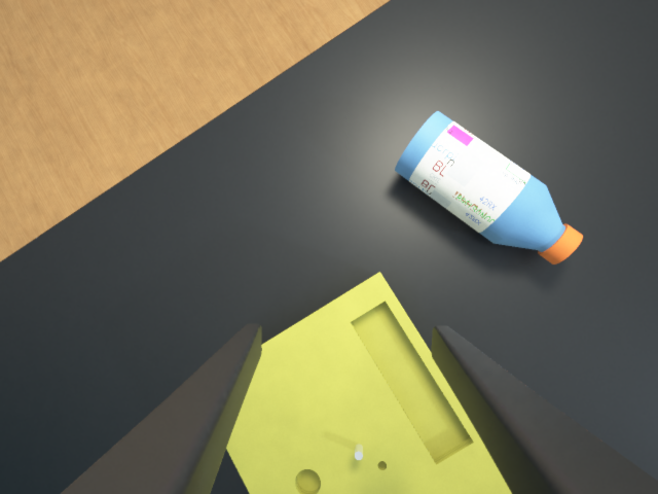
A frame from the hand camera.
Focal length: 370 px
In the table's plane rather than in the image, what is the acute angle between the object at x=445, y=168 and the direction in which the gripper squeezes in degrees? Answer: 38
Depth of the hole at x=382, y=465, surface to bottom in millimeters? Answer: 3
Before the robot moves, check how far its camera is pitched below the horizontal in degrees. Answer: 81
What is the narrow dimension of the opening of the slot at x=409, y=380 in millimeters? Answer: 29
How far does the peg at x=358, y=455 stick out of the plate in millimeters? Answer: 12
